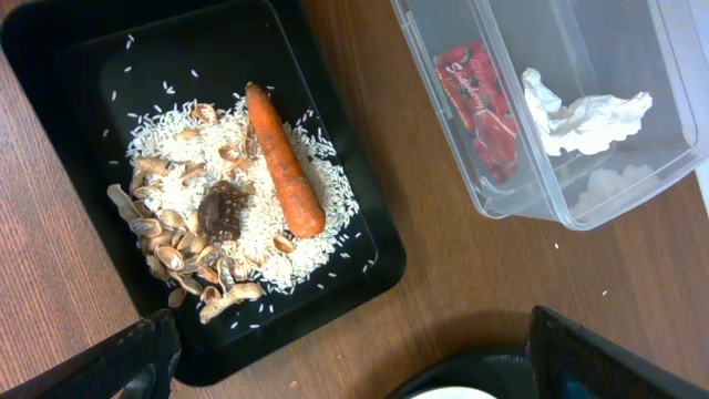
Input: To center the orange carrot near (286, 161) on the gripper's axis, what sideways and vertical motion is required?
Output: Left: 2.1 inches; down: 0.8 inches.
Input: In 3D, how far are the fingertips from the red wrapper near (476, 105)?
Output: 11.4 inches.
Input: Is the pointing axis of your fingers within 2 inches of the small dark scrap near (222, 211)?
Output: Nope.
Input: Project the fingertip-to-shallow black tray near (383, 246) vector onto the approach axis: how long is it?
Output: 7.7 inches.
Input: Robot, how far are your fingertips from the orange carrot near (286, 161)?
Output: 7.7 inches.
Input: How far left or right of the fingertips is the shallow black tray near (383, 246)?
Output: Right: 1.0 inches.
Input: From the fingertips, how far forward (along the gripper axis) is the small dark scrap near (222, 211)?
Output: 6.6 inches.
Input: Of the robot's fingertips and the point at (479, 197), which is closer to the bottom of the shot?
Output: The robot's fingertips.
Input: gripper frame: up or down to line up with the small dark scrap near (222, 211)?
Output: Down.
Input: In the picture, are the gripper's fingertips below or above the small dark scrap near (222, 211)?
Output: Below.
